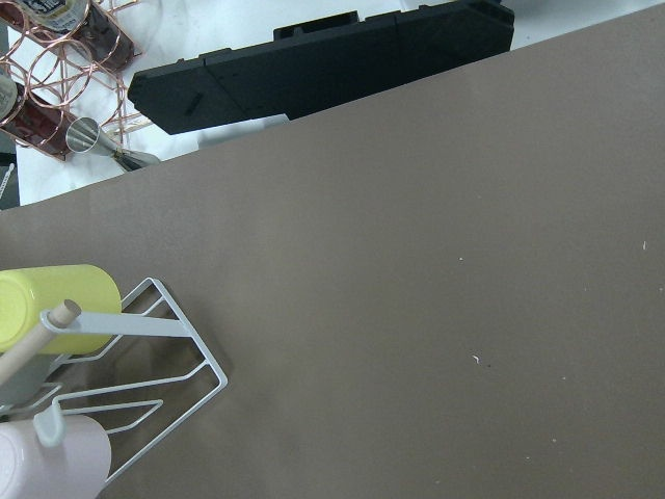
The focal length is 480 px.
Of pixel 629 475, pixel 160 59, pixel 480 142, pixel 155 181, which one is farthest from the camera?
pixel 160 59

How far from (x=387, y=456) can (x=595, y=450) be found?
178 mm

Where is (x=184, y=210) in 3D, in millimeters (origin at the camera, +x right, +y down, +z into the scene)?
(-162, -46, 528)

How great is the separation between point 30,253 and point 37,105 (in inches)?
8.75

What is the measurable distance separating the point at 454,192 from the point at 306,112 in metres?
0.218

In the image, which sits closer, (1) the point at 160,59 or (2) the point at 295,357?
(2) the point at 295,357

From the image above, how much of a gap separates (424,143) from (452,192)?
0.198ft

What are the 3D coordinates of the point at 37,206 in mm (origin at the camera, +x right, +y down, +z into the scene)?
(-343, -53, 561)

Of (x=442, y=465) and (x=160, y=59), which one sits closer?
(x=442, y=465)

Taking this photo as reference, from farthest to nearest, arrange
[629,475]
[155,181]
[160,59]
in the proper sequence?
[160,59], [155,181], [629,475]

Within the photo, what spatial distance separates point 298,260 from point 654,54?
41.1 centimetres

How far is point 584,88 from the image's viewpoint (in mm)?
483

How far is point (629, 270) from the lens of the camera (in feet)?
1.437

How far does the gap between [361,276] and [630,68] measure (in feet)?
1.114

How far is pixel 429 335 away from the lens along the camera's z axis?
1.494 feet

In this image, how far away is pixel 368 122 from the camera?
0.515m

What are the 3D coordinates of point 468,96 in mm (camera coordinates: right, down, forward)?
(140, -162, 502)

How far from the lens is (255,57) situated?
1.626 feet

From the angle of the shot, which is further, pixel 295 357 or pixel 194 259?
pixel 194 259

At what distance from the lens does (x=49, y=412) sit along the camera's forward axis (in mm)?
310

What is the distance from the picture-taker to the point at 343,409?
0.454 metres

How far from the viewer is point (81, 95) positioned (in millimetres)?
697

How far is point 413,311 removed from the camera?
463 mm
